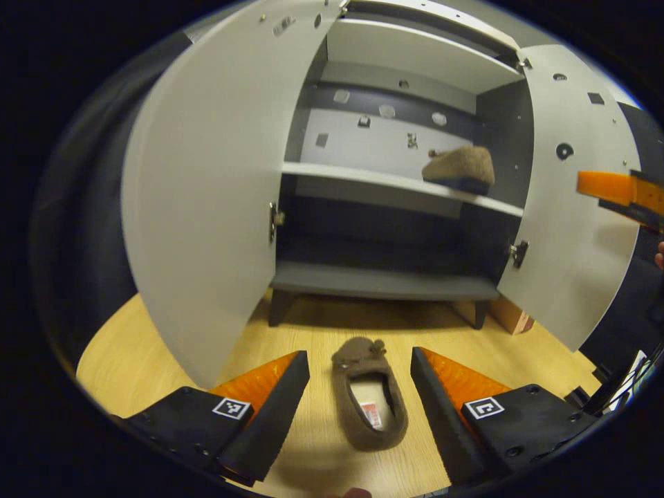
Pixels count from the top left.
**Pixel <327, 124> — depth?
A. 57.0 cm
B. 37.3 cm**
A.

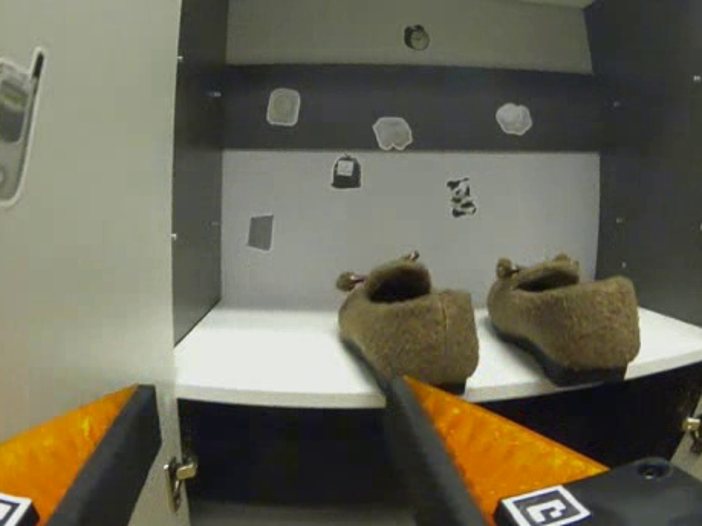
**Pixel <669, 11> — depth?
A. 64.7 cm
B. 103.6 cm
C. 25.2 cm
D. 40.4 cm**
D.

